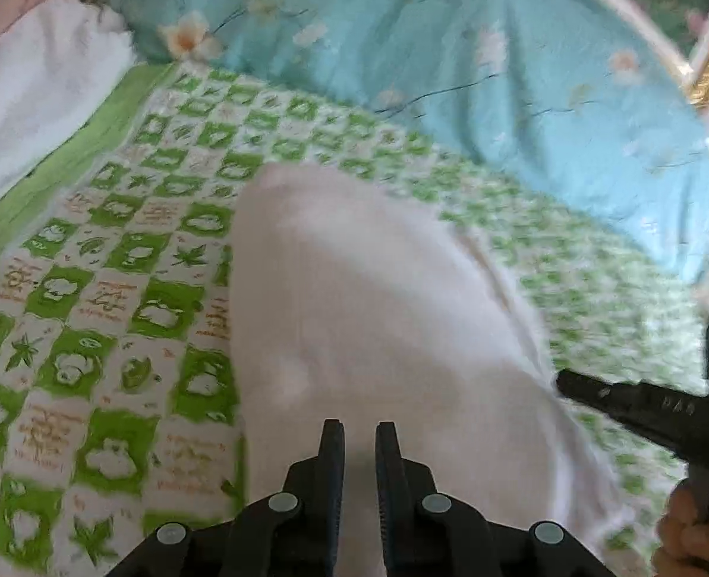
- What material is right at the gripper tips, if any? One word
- cloth
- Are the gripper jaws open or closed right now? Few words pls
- slightly open
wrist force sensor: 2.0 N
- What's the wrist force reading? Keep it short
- 2.0 N
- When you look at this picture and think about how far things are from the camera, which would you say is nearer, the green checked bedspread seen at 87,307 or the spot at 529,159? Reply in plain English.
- Looks like the green checked bedspread seen at 87,307.
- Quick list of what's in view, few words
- white cloth, patterned sheet, blue floral fabric, black gripper, part of a hand
